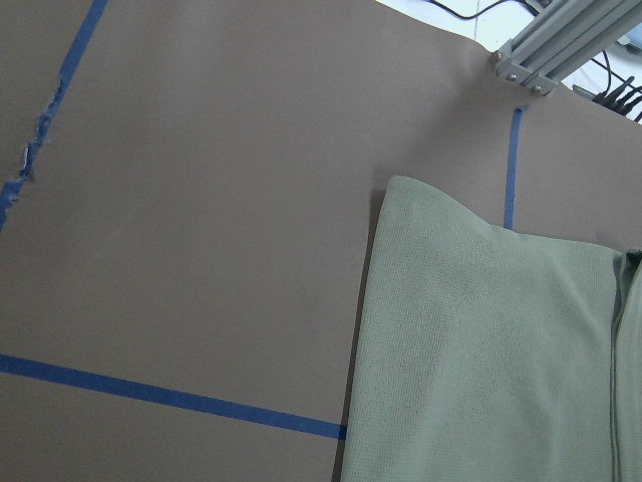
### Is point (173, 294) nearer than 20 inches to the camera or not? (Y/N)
Y

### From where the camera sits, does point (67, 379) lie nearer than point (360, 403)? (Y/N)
Y

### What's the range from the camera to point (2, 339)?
11.3 inches

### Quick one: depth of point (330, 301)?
14.4 inches

